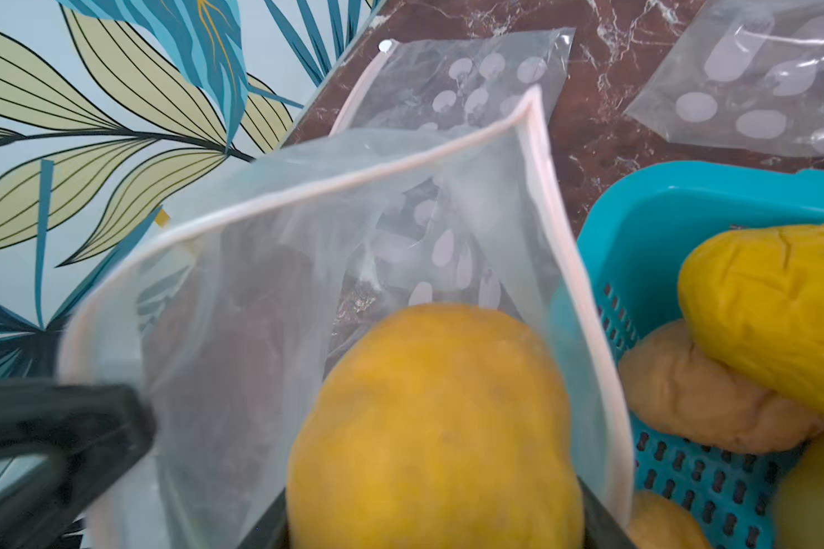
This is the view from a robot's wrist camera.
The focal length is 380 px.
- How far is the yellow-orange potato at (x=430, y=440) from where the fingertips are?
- 3.4 cm
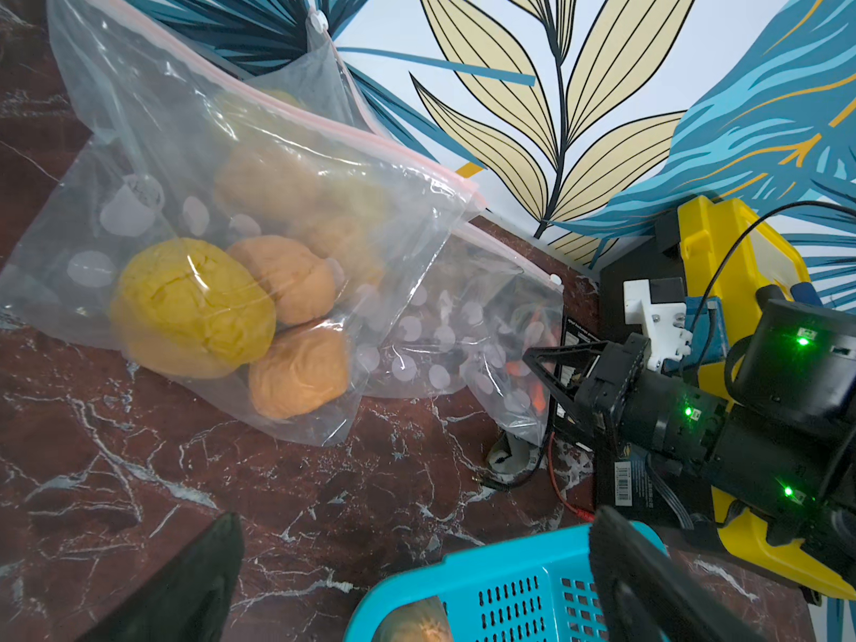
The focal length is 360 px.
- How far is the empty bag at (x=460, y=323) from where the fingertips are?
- 31.5 cm
